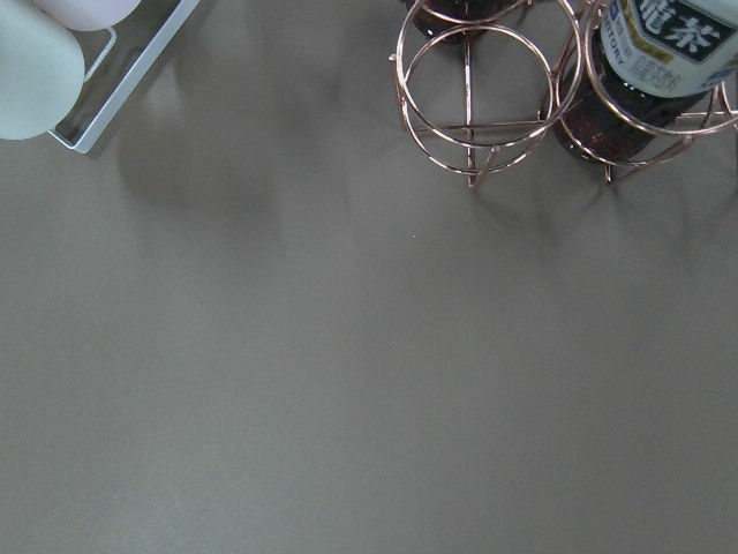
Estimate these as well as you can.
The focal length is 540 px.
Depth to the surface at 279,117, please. From the lens, the surface at 279,117 is about 38.2 centimetres away.
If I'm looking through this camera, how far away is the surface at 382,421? From where the picture was taken, the surface at 382,421 is about 37.1 centimetres away.
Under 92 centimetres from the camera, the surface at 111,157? yes
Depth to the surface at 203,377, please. The depth of the surface at 203,377 is 38.5 centimetres.
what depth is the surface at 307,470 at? The depth of the surface at 307,470 is 37.6 centimetres.
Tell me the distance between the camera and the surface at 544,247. The z-distance from the camera to the surface at 544,247 is 36.0 centimetres.
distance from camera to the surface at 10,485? From the viewpoint of this photo, the surface at 10,485 is 40.1 centimetres away.
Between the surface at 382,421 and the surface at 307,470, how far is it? In the real scene, the surface at 307,470 and the surface at 382,421 are separated by 6.3 centimetres, point to point.
